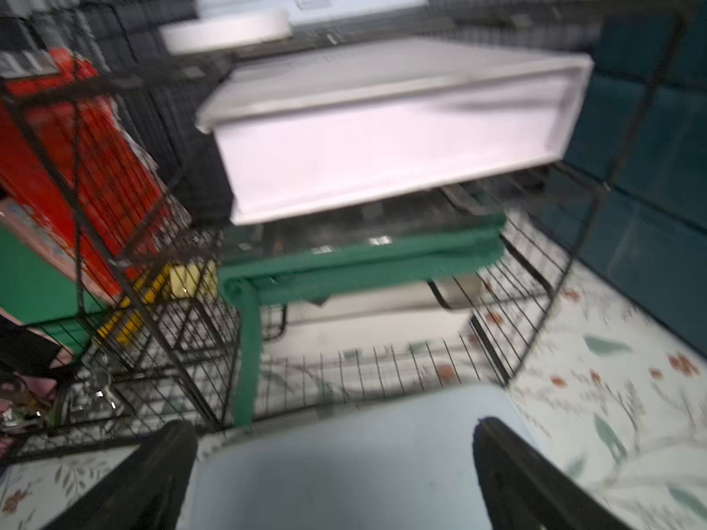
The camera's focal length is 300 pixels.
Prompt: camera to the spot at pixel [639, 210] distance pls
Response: 267 millimeters

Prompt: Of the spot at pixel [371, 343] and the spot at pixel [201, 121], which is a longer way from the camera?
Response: The spot at pixel [371, 343]

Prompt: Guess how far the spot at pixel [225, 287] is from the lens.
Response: 159 millimeters

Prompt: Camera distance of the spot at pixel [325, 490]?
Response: 163 millimeters

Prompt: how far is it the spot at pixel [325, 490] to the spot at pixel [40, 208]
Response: 301 millimeters

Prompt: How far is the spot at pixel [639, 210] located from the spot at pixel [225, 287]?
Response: 328 millimeters

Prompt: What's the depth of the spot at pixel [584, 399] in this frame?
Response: 225 millimeters

